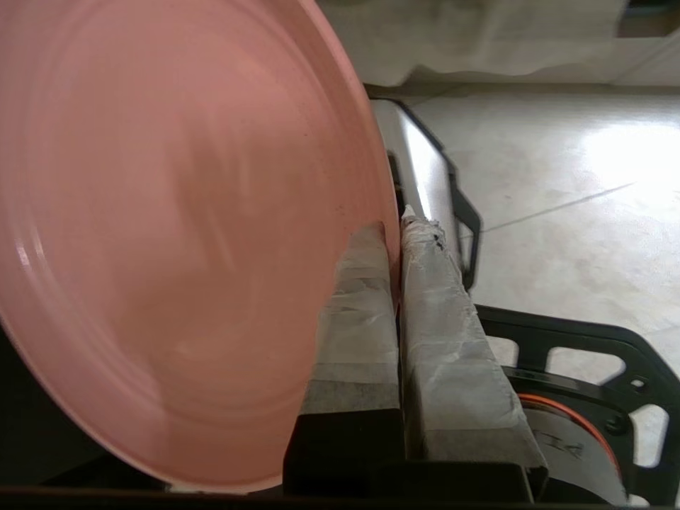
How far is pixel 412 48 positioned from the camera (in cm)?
63.1

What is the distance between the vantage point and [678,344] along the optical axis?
3.033 feet

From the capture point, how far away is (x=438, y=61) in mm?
642

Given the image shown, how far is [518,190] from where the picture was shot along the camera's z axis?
3.188ft

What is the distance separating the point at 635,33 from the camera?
0.526 metres

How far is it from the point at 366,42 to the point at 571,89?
502 millimetres

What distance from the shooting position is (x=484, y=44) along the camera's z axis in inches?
22.78

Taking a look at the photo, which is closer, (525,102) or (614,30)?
(614,30)

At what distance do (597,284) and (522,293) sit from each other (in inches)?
6.12

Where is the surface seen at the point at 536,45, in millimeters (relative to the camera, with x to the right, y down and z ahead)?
(254, -270, 574)

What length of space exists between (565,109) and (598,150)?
0.107 metres

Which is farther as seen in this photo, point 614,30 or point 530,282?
point 530,282

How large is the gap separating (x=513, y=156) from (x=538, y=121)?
8.5 centimetres

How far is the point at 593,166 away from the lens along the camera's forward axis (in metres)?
0.913

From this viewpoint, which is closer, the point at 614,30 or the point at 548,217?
the point at 614,30

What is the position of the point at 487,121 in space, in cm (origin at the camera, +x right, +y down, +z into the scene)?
(31.7, -28.6, 96.1)

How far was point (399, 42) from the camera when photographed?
0.626 meters
